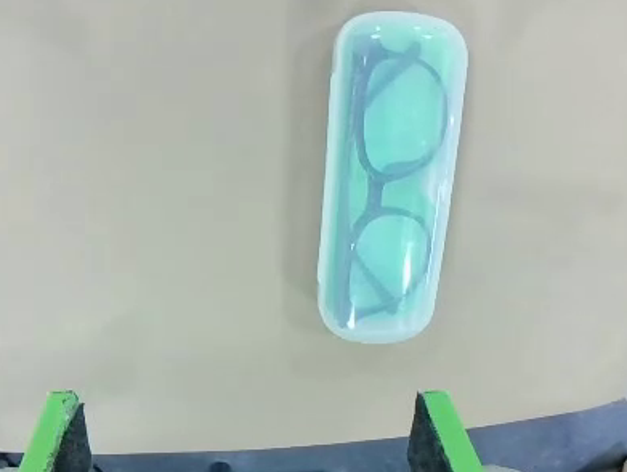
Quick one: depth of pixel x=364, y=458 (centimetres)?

149.0 centimetres, roughly.

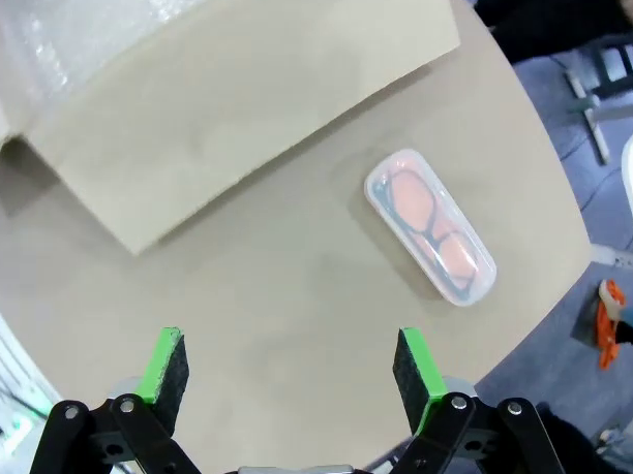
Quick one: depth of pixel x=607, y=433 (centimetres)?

169.9 centimetres, roughly.

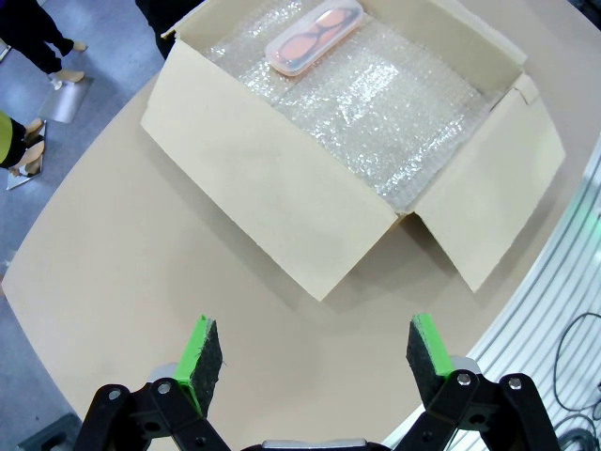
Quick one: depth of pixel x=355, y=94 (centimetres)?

42.5 centimetres, roughly.

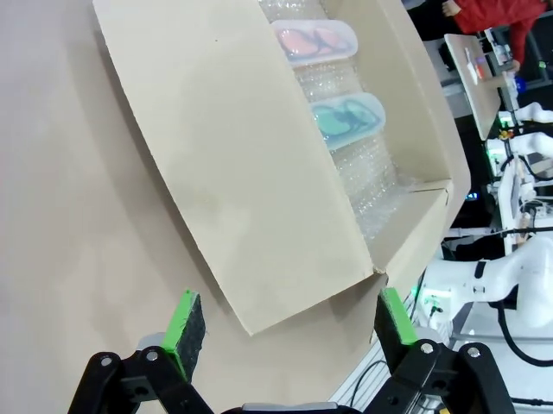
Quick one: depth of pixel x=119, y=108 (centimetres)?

24.4 centimetres, roughly.

